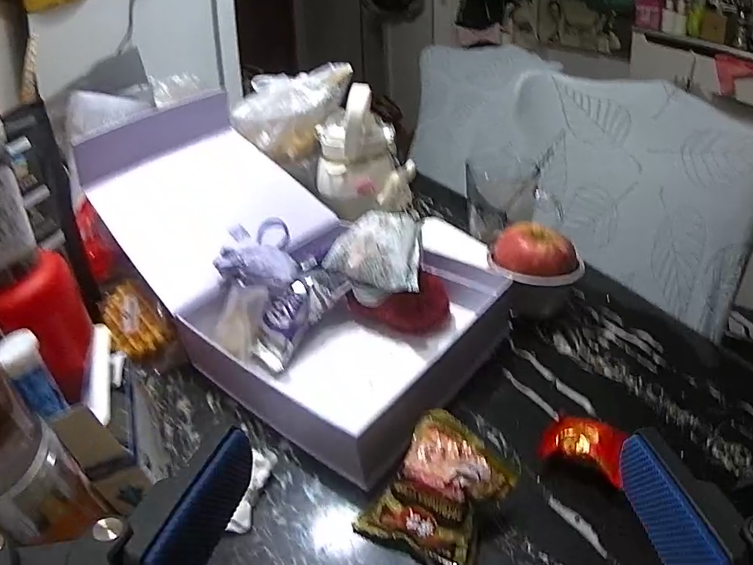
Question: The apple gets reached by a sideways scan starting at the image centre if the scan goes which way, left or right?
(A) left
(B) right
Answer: (B)

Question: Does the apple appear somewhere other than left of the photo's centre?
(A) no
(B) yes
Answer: (B)

